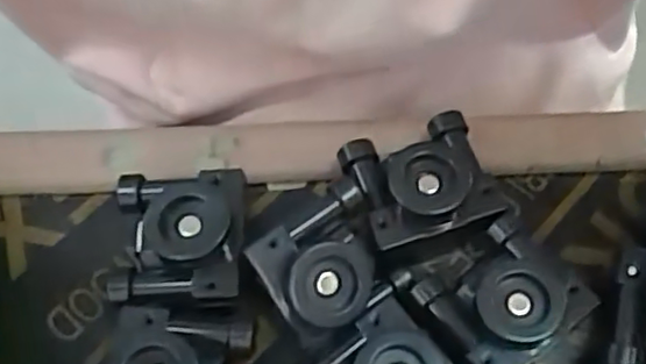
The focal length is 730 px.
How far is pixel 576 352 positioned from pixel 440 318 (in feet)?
0.206

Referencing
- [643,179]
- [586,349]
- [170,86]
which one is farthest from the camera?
[170,86]

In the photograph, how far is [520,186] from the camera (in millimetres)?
316

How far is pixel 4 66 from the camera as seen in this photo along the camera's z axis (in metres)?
0.613

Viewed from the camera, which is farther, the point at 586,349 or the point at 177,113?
the point at 177,113

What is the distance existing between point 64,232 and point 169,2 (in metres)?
0.109

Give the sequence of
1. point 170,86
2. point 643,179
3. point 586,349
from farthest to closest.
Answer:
1. point 170,86
2. point 643,179
3. point 586,349

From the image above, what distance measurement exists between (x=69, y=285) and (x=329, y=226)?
114mm

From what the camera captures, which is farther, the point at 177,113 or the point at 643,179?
the point at 177,113

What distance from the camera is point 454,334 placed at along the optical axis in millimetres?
265

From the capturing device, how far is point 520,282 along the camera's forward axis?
26.1 centimetres

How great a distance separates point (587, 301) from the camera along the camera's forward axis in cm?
26.4

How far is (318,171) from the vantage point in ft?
1.070

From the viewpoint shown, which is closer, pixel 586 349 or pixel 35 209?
pixel 586 349

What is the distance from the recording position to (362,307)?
0.867 feet

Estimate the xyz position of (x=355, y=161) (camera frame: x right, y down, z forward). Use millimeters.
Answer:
(14, -8, 299)

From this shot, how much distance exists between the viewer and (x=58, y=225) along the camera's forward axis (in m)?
0.319

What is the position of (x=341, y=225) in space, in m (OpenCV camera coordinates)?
(0.007, 0.017, 0.279)

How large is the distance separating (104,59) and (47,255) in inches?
3.88

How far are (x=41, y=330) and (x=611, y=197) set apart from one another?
9.74 inches

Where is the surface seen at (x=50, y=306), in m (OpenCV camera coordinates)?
(-0.111, 0.051, 0.301)

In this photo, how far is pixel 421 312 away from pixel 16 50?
1.570 ft

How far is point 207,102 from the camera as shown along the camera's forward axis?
360 millimetres
